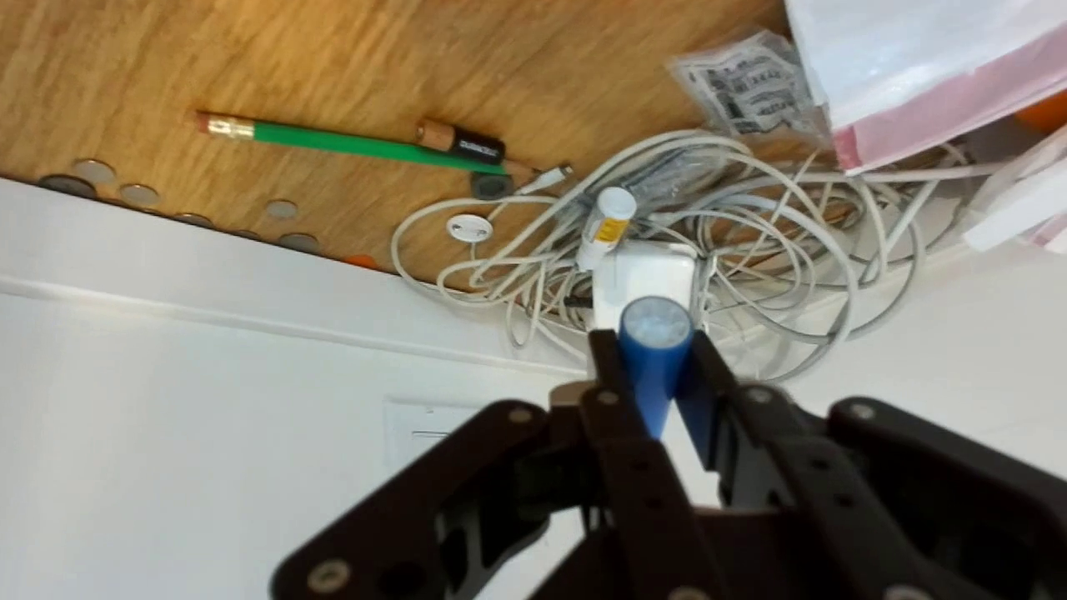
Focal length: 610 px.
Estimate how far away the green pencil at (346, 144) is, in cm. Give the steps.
Real size ≈ 16.3 cm
Endpoints: (197, 121), (510, 170)
Size in the image = √((510 − 197)² + (170 − 121)²) = 317 px
Depth = focal length × real size ÷ size in the image = 610 × 16.3 ÷ 317 = 31.4 cm
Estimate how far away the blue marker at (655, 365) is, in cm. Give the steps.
Real size ≈ 1.5 cm
Endpoints: (622, 357), (680, 372)
Size in the image = √((680 − 622)² + (372 − 357)²) = 60 px
Depth = focal length × real size ÷ size in the image = 610 × 1.5 ÷ 60 = 15.2 cm
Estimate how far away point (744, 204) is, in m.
0.404
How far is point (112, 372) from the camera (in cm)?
32.1
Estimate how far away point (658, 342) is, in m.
0.149
